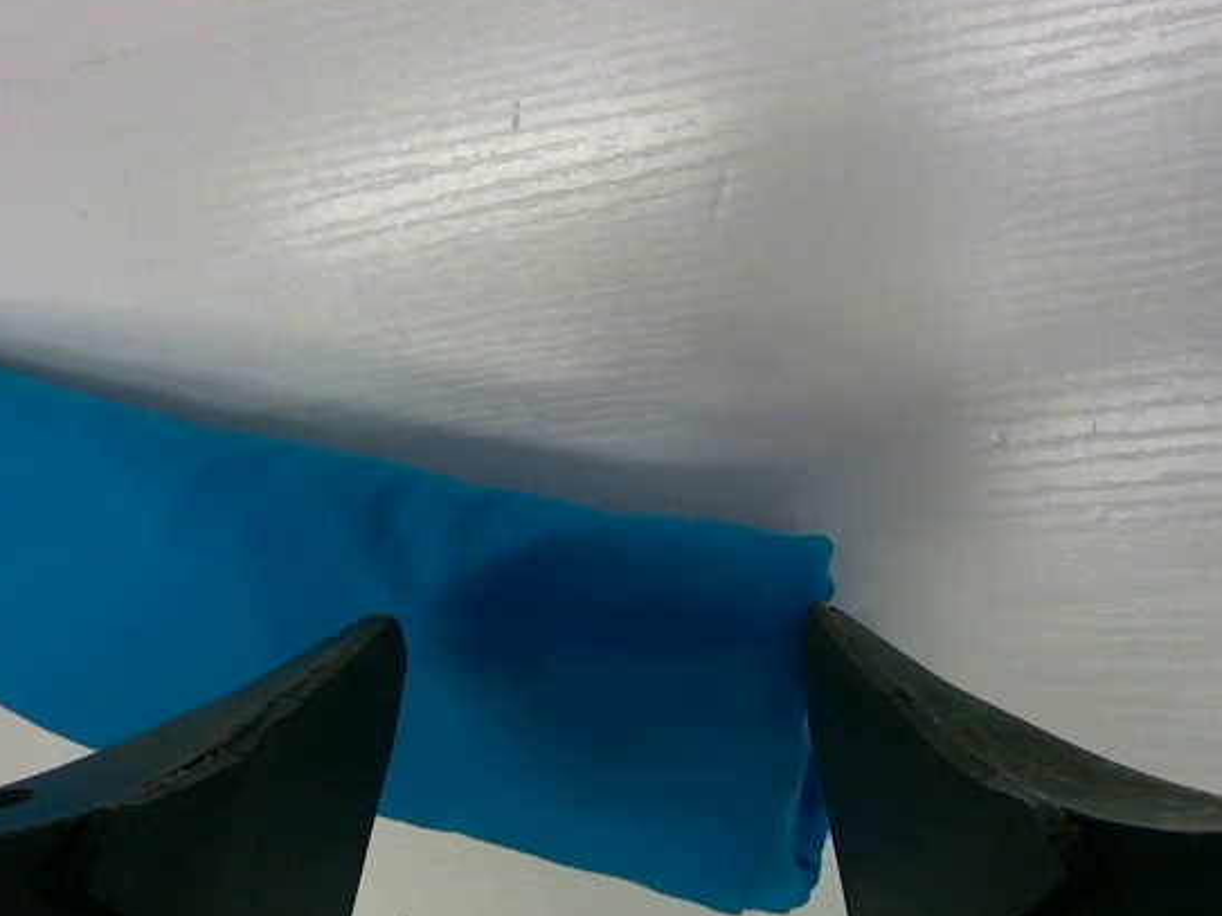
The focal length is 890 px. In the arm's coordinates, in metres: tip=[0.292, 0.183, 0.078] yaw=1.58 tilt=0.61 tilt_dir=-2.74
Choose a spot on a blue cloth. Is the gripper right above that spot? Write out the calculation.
Blue cloth: at (120, 561)
Going straight down, the gripper lands at: (627, 593)
Error right in the picture ≈ -0.111 m
Error up in the picture ≈ -0.001 m
Picture right, in the arm's axes = (cos(yaw), sin(yaw)) = (cos(1.58), sin(1.58)) = (-0.009, 1.000)
Picture up, in the arm's axes = (-sin(yaw), cos(yaw)) = (-1.000, -0.009)
Move = error right · picture right + error up · picture up = -0.111 · (-0.009, 1.000) + (-0.001) · (-1.000, -0.009) = (0.002, -0.111) m
New position = tip + move = (0.292, 0.183) + (0.002, -0.111) = (0.294, 0.072) m
Distance to move = √(0.002² + (-0.111)²) = 0.111 m
Lined up (within 0.02 m)? 0.111 ≥ 0.02, so no
